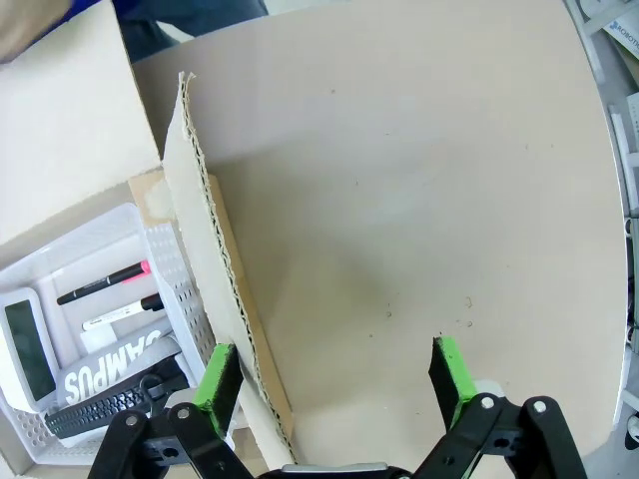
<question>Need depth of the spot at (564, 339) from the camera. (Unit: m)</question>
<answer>It's roughly 0.317 m from the lens.</answer>
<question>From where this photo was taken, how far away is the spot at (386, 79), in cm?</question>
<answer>About 29.7 cm from the camera.</answer>
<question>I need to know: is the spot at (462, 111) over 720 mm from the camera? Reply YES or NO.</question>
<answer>NO</answer>
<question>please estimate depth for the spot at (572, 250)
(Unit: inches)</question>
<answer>Around 12.1 in.</answer>
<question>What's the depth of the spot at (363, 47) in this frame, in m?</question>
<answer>Its depth is about 0.294 m.</answer>
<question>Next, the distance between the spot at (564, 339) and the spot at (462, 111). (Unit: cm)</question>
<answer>Close to 26.1 cm.</answer>
